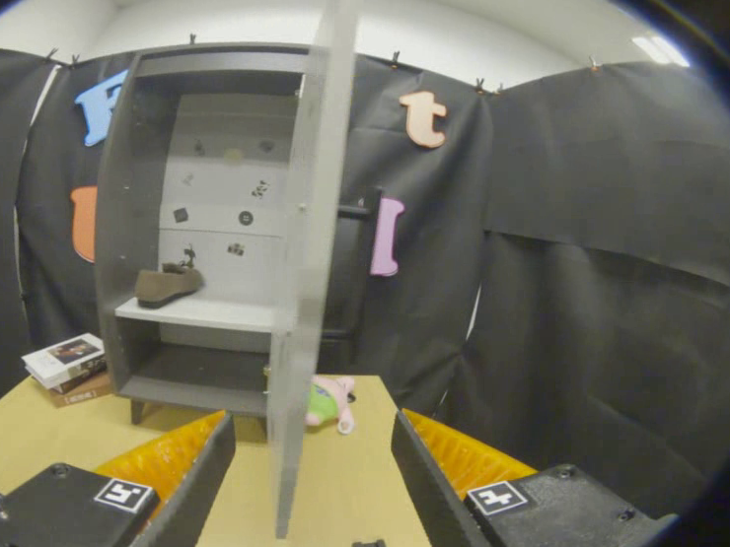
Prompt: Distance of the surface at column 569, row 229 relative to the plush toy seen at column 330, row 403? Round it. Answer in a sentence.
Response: Going straight from the plush toy seen at column 330, row 403 to the surface at column 569, row 229 covers 44cm.

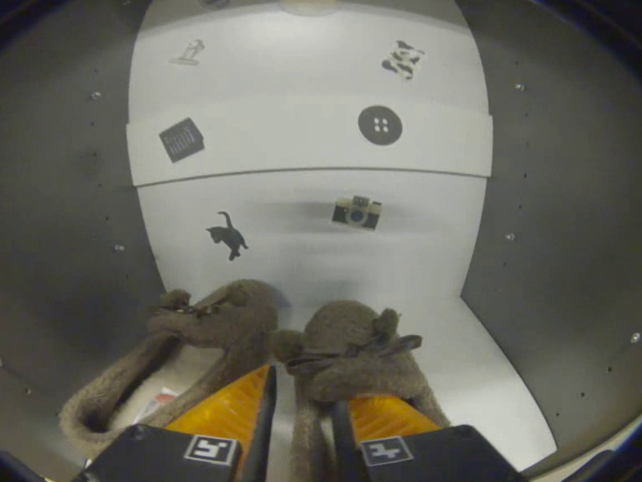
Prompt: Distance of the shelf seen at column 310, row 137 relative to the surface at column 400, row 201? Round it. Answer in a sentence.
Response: Going straight from the surface at column 400, row 201 to the shelf seen at column 310, row 137 covers 11cm.

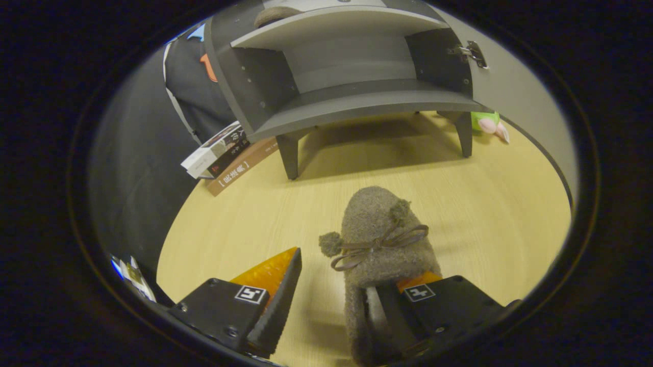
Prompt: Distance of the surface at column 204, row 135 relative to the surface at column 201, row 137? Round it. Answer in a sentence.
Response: Going straight from the surface at column 201, row 137 to the surface at column 204, row 135 covers 4cm.

